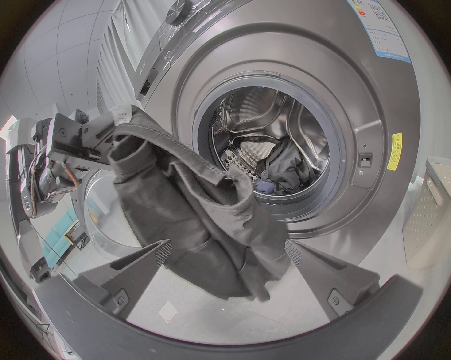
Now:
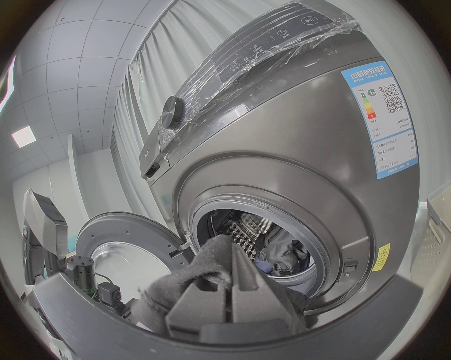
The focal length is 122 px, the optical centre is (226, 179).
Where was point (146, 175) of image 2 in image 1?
[140, 93]
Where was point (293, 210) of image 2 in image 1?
[304, 80]
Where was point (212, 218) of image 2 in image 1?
[213, 135]
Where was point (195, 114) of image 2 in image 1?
[205, 5]
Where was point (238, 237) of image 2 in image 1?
[237, 165]
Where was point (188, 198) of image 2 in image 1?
[189, 97]
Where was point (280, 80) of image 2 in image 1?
out of view
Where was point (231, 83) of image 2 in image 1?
out of view
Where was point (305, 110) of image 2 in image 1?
out of view
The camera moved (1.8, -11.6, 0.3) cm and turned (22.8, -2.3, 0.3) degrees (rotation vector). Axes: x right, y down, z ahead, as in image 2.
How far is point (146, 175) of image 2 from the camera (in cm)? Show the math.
Match in image 1: (140, 93)
Lens distortion: too large to triangulate
Estimated depth ≈ 35.5 cm
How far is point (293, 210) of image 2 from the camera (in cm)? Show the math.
Match in image 1: (304, 80)
Lens distortion: too large to triangulate
Estimated depth ≈ 14.5 cm
